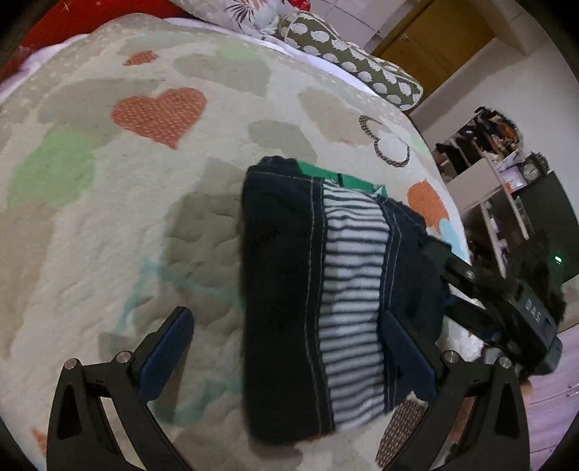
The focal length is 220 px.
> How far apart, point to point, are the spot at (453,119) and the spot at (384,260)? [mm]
roughly 2881 millimetres
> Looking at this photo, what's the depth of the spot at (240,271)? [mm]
130 millimetres, roughly.
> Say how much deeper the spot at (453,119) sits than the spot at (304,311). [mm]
It's 1645 millimetres deeper.
